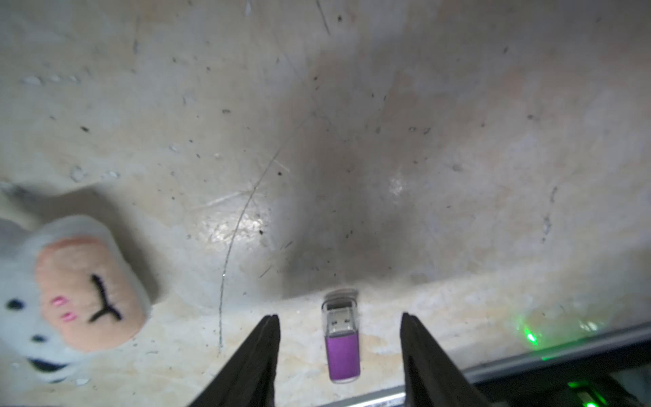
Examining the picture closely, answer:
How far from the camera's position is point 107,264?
0.079 meters

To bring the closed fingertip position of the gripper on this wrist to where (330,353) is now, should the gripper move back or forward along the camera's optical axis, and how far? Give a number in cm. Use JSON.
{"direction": "forward", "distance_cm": 2.2}

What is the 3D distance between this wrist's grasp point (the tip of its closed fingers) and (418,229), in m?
0.055

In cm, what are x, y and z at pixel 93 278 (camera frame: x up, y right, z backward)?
(-2.4, -7.8, -7.6)

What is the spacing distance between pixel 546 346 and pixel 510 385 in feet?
0.102

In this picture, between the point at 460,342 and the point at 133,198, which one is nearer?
the point at 133,198

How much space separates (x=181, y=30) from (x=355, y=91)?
0.185 feet

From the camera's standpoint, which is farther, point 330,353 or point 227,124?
point 330,353

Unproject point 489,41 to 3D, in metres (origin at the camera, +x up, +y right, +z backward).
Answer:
(0.050, 0.054, -0.077)

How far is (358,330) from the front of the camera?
0.121 metres

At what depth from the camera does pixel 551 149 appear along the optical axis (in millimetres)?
93

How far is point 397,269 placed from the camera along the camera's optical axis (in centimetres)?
10.9

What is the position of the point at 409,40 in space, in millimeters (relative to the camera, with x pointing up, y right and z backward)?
(49, 26, -75)

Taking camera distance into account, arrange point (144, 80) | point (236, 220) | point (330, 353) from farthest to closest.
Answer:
point (330, 353)
point (236, 220)
point (144, 80)

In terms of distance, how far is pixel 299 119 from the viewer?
8.1cm

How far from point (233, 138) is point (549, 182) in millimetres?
131

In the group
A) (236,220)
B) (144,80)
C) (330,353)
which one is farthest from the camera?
(330,353)

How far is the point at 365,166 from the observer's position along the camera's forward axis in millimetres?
89

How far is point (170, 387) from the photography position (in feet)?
0.419

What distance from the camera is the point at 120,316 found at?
0.271ft

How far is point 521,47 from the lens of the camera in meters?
0.078

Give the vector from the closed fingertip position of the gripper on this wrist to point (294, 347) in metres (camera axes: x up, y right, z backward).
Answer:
(-0.024, -0.020, -0.028)

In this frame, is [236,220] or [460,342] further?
[460,342]

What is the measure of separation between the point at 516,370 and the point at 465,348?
0.132 feet

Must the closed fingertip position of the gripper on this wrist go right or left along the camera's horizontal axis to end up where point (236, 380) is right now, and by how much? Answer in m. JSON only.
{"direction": "left", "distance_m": 0.026}

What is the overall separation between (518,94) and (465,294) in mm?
89

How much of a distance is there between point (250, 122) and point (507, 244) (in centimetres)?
12.4
